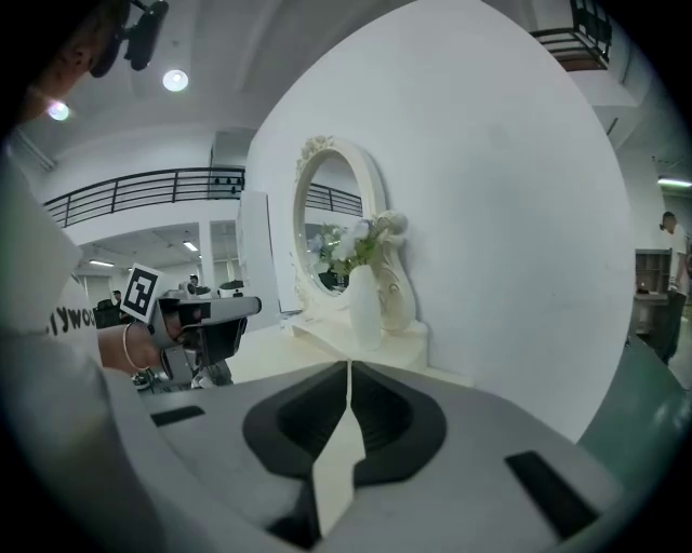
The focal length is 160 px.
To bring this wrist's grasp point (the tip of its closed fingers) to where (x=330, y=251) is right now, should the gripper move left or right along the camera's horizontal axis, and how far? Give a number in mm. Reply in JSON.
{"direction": "left", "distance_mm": 32}

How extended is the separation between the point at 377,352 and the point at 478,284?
0.266 metres

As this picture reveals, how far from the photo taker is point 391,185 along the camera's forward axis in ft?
1.337

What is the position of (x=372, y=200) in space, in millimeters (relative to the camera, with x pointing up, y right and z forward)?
(201, 62, 390)

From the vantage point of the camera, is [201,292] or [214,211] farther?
[214,211]

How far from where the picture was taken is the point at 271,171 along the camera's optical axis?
1.246m

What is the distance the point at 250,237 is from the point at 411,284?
4.942ft

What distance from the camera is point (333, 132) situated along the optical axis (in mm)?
542

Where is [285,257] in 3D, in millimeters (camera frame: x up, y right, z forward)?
(162, -473, 1188)

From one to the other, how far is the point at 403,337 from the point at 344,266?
0.234 m

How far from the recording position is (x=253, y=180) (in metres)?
1.996

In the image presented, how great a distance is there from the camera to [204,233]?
8.428 ft

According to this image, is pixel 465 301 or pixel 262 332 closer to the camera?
pixel 465 301

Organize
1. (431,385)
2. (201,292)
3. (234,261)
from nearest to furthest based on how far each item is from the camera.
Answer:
(431,385), (201,292), (234,261)

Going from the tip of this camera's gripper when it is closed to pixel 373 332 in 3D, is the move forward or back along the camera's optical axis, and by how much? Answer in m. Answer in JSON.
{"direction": "forward", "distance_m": 0.248}

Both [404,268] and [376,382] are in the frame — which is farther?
[404,268]

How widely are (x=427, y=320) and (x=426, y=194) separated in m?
0.309

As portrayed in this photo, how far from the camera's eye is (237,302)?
18.7cm

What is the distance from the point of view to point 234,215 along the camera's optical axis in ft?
9.184

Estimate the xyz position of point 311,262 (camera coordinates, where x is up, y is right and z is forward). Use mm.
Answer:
(75, -172, 758)

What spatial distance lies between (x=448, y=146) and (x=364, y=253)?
315mm

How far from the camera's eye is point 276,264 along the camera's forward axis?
1411mm

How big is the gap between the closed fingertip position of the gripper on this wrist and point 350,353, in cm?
29.7

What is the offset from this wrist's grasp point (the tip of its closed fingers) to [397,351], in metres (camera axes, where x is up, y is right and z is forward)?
(-0.114, 0.120, 0.242)

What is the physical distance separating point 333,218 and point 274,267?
1.088 m

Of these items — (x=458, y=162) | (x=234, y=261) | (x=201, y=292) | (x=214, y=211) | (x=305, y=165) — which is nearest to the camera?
(x=458, y=162)

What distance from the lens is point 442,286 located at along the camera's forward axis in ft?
1.143
